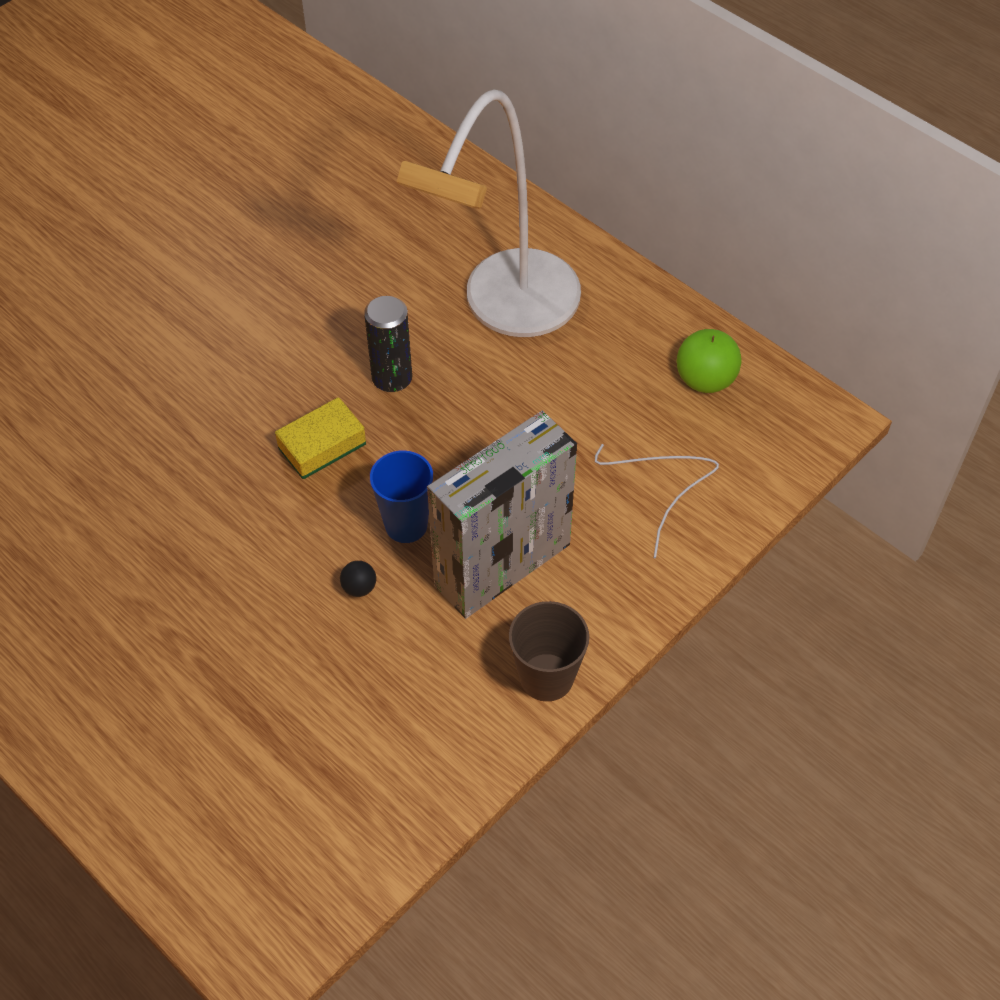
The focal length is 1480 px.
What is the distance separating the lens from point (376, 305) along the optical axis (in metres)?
1.817

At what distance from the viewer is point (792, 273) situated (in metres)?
2.350

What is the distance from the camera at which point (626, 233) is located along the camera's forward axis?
2601mm

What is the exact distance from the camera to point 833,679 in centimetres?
246.1

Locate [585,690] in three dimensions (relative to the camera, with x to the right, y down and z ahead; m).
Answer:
(0.097, 0.215, 1.669)

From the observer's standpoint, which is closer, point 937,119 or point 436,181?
point 436,181

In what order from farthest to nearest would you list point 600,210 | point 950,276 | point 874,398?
point 600,210
point 874,398
point 950,276

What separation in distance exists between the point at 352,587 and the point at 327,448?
20.2 cm

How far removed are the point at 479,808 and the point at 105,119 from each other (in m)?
1.229

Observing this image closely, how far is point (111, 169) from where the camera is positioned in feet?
7.036

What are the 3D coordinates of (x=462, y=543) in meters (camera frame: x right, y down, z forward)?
(-0.040, 0.047, 1.585)

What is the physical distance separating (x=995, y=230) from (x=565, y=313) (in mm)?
596

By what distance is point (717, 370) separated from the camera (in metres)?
1.854

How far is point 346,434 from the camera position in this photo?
71.97 inches

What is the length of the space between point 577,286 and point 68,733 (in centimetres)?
87.4

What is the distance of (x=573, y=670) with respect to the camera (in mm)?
1598

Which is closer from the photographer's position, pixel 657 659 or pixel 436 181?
pixel 436 181
